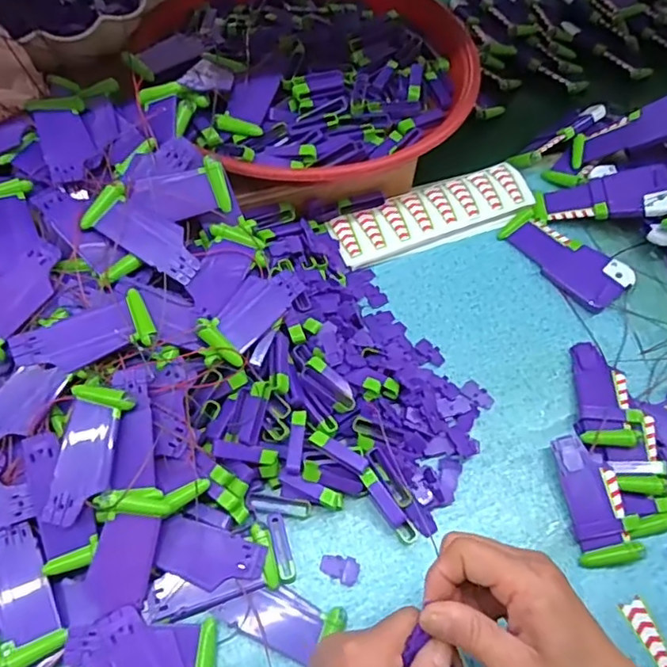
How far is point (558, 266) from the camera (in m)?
0.506
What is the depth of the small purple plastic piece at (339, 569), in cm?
39.4
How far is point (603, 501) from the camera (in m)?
0.404
